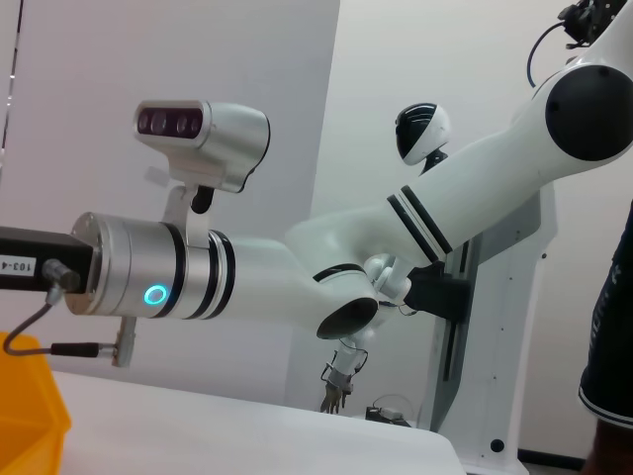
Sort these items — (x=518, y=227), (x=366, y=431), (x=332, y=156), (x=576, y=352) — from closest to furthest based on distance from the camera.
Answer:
(x=366, y=431)
(x=518, y=227)
(x=332, y=156)
(x=576, y=352)

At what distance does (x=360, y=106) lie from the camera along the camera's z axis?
97.12 inches

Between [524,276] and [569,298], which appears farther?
[569,298]

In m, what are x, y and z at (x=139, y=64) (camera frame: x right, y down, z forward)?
(-0.213, -0.220, 0.762)

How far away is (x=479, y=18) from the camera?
98.59 inches

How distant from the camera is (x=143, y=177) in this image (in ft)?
2.52

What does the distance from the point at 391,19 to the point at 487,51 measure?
417mm

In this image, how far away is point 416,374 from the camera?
2.25m

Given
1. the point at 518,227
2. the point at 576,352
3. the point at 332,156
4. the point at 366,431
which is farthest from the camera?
the point at 576,352

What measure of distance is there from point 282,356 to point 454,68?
2.02 metres

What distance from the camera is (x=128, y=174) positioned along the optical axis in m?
0.77

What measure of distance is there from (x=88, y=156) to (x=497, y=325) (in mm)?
1514

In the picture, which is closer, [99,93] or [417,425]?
[99,93]

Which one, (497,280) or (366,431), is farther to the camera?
(497,280)

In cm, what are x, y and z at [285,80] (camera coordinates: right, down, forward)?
(-3.1, -20.5, 77.3)

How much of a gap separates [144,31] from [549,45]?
6.987 feet

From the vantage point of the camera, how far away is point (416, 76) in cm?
249.6

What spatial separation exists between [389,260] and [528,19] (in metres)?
1.21

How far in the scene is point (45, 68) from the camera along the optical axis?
758 mm

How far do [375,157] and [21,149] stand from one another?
5.889 ft

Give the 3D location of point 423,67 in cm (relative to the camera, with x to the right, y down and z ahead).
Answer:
(47.0, -71.2, 249.8)

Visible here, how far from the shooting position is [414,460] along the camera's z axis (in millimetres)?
623

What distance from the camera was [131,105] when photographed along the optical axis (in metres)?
0.77
